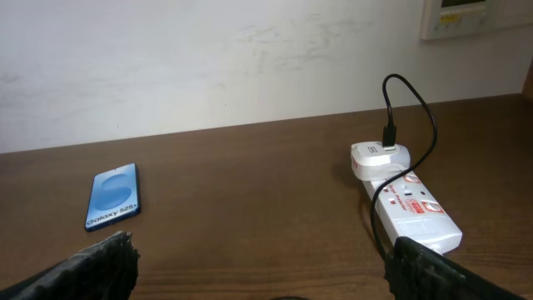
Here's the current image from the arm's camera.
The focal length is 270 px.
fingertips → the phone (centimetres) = 39.6
